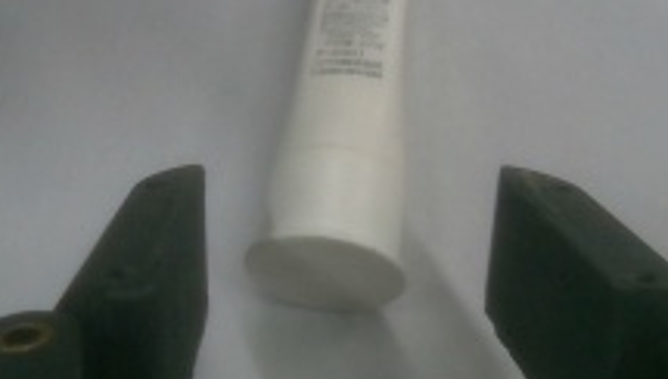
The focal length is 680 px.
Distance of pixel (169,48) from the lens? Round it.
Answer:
Pixel (169,48) is at a depth of 6 inches.
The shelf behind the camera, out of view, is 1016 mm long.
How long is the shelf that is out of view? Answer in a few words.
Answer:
1016 mm long
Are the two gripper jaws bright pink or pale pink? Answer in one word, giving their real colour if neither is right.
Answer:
Black
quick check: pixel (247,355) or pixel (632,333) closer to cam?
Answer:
For pixel (247,355) versus pixel (632,333), closer to the camera is pixel (632,333).
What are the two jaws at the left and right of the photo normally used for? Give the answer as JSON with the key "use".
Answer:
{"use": "gripping objects"}
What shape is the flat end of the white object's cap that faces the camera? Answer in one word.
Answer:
Oval
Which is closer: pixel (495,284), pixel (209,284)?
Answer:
Measured from the camera, the closer of pixel (495,284) and pixel (209,284) is pixel (495,284).
